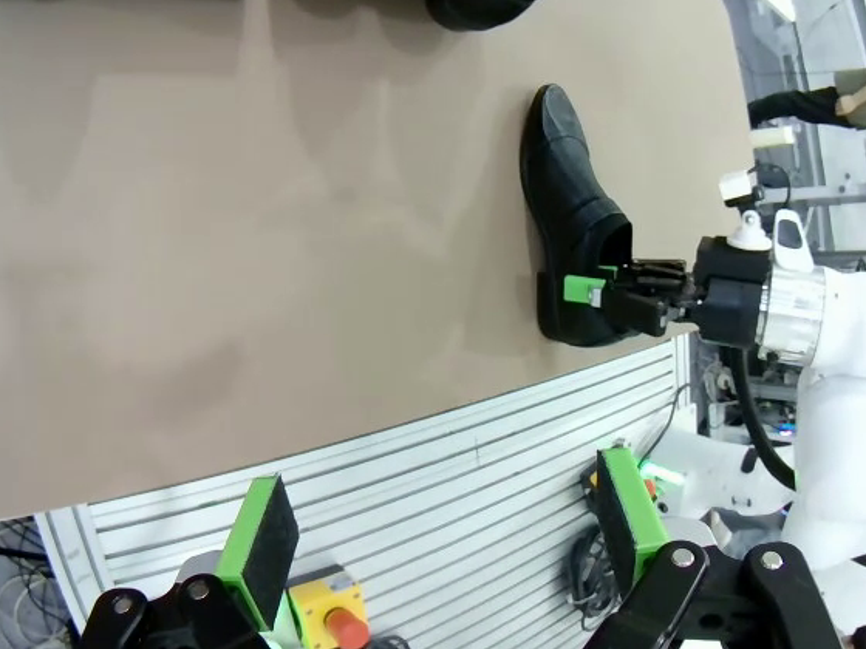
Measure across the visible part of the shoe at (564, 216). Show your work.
Physical span ≈ 8.7 cm
Opposite edges: (534, 220), (620, 210)
Apparent span = √((620 - 534)² + (220 - 210)²) = 87 px
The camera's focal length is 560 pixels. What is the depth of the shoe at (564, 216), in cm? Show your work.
Distance from the camera = focal length × physical span / apparent span = 560 × 8.7 / 87 = 56.0 cm
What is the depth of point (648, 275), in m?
0.49
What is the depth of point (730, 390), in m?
2.68
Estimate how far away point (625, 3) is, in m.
0.67
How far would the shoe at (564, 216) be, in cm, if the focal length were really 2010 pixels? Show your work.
Distance from the camera = focal length × physical span / apparent span = 2010 × 8.7 / 87 = 201.0 cm
